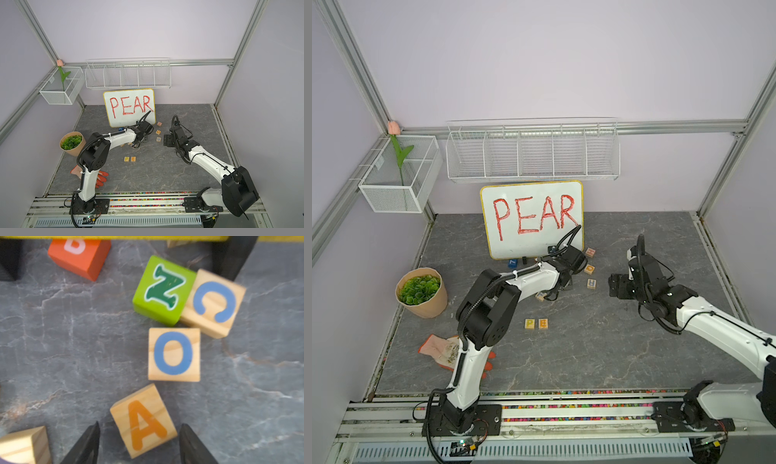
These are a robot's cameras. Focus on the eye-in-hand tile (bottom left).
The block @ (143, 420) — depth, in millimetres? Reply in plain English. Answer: The block @ (143, 420) sits about 90 millimetres away.
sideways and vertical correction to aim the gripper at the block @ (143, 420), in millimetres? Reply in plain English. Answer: Needs 5 millimetres right and 11 millimetres up to point at the block @ (143, 420).
